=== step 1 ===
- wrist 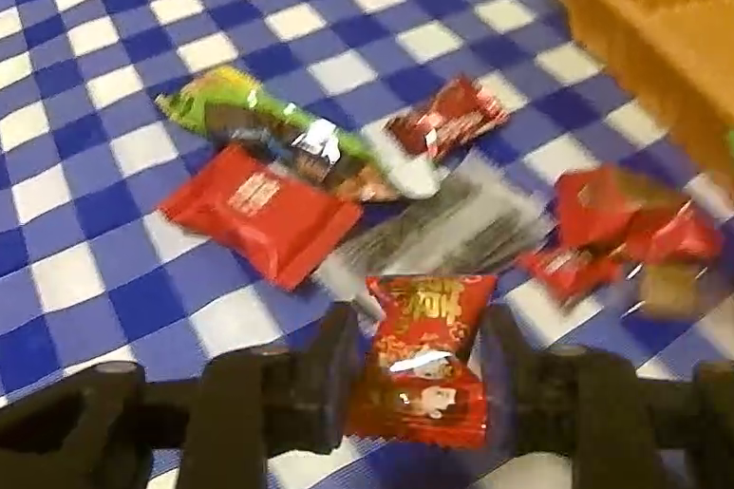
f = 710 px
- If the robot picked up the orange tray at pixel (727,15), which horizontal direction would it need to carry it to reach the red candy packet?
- Left.
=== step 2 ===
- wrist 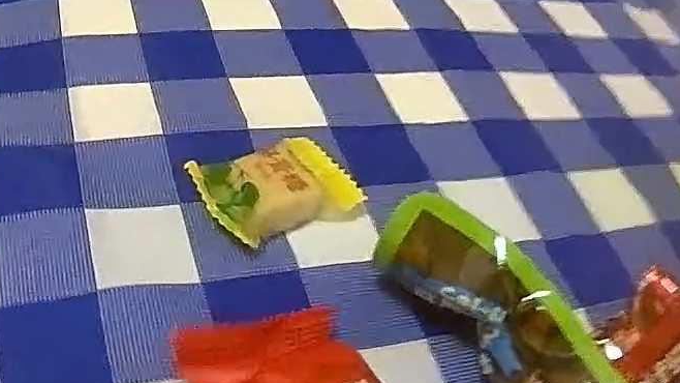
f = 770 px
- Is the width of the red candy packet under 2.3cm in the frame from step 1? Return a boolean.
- False
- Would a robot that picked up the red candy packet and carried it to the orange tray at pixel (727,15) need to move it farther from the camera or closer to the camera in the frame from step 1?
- Farther.
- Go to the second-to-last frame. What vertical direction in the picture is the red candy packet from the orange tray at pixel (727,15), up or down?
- Down.
